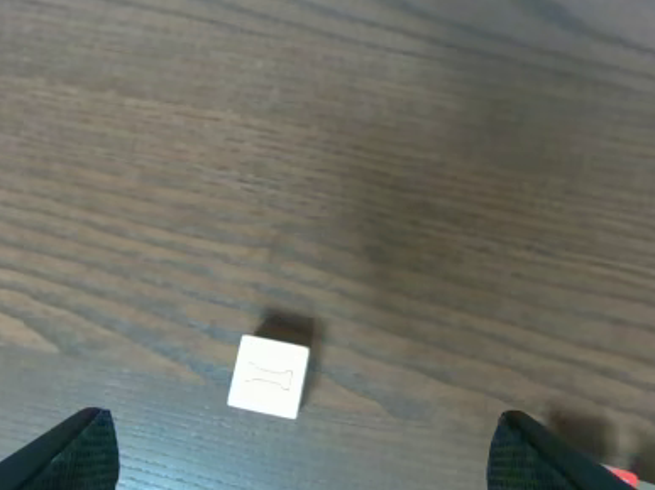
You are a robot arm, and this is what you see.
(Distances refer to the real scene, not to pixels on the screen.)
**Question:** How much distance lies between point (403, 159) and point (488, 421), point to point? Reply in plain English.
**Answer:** The distance of point (403, 159) from point (488, 421) is about 13.6 centimetres.

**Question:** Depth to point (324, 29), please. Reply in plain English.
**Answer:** Point (324, 29) has a depth from the camera of 30.9 centimetres.

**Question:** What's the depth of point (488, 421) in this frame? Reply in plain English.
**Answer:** The range from the camera to point (488, 421) is 26.1 centimetres.

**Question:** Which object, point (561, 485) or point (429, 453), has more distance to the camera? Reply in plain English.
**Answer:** Seen from the camera, of point (561, 485) and point (429, 453) the further one is point (429, 453).

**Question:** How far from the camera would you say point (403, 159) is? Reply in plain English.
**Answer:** Point (403, 159) sits 29.1 centimetres from the camera.

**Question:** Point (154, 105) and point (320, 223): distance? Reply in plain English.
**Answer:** As the crow flies, point (154, 105) to point (320, 223) is 11.2 centimetres.

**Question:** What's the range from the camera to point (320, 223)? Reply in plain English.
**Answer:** In camera coordinates, point (320, 223) has a depth of 28.1 centimetres.

